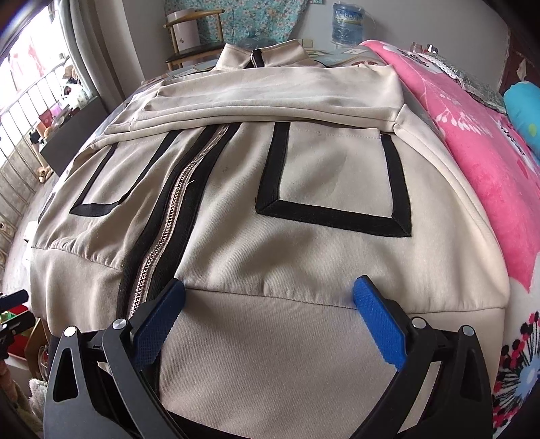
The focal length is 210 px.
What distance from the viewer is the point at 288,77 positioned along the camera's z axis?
255mm

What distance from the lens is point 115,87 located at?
3.430 ft

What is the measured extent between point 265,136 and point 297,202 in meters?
0.089

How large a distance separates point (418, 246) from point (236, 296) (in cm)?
12.1

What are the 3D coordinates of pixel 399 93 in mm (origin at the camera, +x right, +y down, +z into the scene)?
(180, -178, 200)

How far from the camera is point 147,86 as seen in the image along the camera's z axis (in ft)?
1.324

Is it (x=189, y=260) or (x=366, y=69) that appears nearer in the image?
(x=189, y=260)

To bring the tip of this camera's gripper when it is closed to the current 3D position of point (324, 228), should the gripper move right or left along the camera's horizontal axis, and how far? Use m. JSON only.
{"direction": "right", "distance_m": 0.035}

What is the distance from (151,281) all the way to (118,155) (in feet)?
0.663

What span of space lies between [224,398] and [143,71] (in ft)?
6.131

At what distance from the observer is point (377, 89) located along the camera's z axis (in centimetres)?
21.8

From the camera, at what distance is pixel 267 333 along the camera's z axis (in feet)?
0.320

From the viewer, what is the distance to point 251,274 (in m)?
0.115

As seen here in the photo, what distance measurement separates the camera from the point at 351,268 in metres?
0.113

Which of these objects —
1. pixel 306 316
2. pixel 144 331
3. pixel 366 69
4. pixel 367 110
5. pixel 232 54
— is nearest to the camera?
pixel 144 331

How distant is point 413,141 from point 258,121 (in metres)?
0.164

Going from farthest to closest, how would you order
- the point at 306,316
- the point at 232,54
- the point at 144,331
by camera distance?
1. the point at 232,54
2. the point at 306,316
3. the point at 144,331

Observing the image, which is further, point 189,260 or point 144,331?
point 189,260

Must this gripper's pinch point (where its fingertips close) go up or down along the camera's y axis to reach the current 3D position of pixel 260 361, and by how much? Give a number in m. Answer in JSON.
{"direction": "down", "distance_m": 0.035}

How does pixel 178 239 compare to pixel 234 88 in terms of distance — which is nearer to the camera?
pixel 178 239

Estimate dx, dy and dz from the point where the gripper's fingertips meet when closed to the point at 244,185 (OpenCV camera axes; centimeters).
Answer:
(-1.8, -6.4, 2.3)

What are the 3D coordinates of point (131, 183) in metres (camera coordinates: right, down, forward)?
(-0.135, -0.039, 0.171)

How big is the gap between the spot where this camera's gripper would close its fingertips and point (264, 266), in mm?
17

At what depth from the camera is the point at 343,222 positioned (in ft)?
0.436

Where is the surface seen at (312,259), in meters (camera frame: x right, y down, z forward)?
(0.026, 0.021, 0.119)

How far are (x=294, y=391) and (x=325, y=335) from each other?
0.036m

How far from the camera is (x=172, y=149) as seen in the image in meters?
0.189
